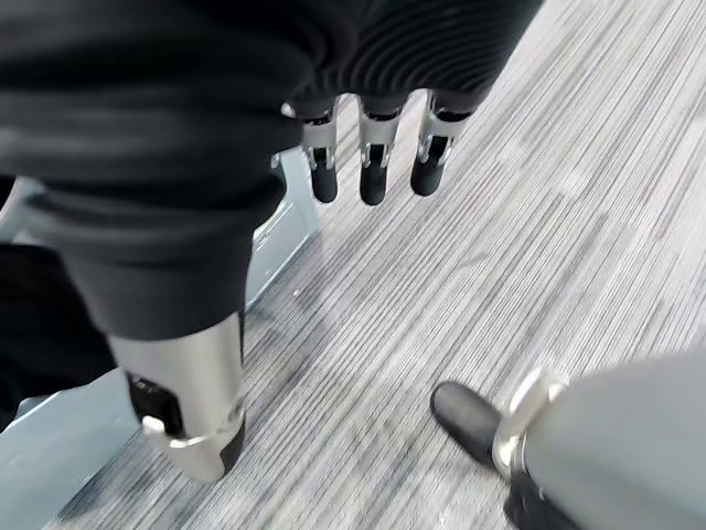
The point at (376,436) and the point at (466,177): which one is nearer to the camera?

The point at (376,436) is the nearer one.

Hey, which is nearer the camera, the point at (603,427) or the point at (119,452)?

the point at (603,427)

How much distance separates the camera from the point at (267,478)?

The depth is 53.0 cm.

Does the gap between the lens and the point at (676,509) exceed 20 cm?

No.

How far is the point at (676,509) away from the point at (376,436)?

approx 45.0 cm

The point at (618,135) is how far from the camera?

About 72.1 cm from the camera.

